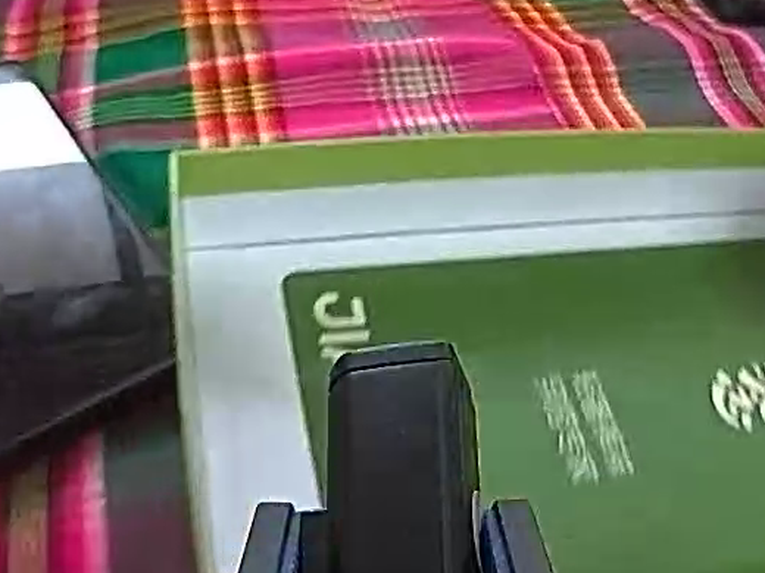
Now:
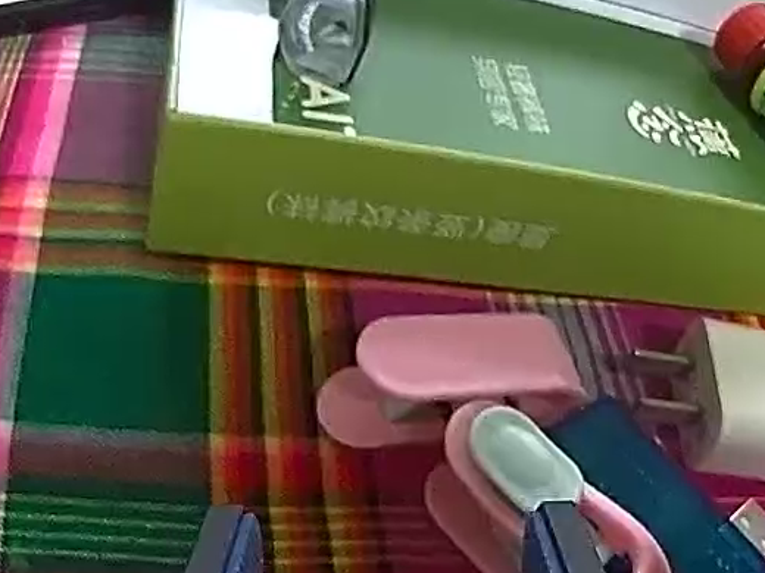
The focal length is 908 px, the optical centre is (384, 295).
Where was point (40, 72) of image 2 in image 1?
[67, 520]
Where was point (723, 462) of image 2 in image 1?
out of view
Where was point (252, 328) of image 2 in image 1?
out of view
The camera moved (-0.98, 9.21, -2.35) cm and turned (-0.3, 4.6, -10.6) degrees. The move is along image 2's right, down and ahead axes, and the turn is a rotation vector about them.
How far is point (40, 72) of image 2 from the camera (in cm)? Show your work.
Same point in image 1: (67, 520)
Lens distortion: too large to triangulate
Depth ≈ 21.5 cm
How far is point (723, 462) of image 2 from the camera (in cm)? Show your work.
Same point in image 1: out of view, so can't triangulate
Depth ≈ 17.4 cm
